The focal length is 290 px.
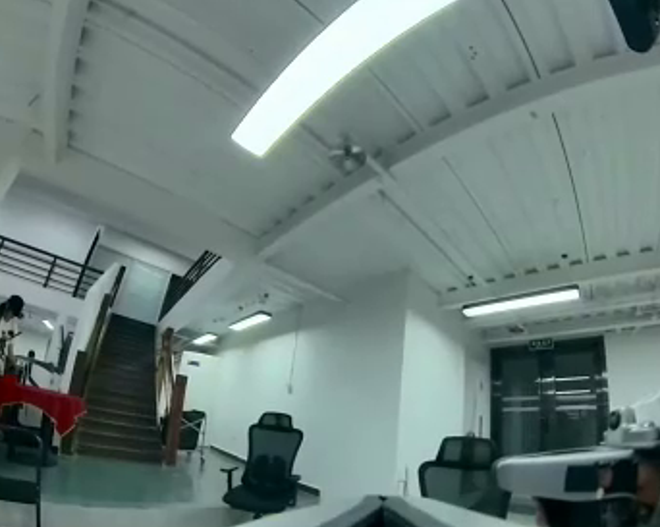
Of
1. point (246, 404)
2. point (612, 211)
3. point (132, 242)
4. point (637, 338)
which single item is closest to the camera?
point (612, 211)

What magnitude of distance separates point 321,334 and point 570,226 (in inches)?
120.50

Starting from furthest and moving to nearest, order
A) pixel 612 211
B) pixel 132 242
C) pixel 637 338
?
pixel 132 242 → pixel 637 338 → pixel 612 211

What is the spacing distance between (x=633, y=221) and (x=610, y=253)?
20.49 inches

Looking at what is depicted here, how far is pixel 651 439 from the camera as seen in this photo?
10.0cm

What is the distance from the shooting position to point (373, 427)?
2495 mm

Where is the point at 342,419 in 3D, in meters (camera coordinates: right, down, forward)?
(0.094, 1.666, 2.833)

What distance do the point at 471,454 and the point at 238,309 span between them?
4.557 metres

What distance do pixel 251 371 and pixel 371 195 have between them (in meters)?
3.826

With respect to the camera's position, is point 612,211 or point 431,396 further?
point 431,396

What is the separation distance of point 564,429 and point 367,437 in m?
3.145

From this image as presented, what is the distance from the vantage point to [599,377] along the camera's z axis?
2899mm

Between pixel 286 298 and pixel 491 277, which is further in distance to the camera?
pixel 286 298

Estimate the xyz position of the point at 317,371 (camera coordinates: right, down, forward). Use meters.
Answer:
(-0.187, 1.340, 3.515)

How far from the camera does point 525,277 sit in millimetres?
2783

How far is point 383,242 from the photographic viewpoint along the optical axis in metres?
2.851

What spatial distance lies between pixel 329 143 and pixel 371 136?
28.7 centimetres

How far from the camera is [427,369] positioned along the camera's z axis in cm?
285.8

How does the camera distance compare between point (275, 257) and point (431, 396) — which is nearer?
point (431, 396)

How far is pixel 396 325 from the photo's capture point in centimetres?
289.9

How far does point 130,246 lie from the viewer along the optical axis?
8258mm

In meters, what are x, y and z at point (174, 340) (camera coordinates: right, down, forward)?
(-3.132, 1.371, 5.505)

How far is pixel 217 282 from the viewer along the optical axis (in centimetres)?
378.0
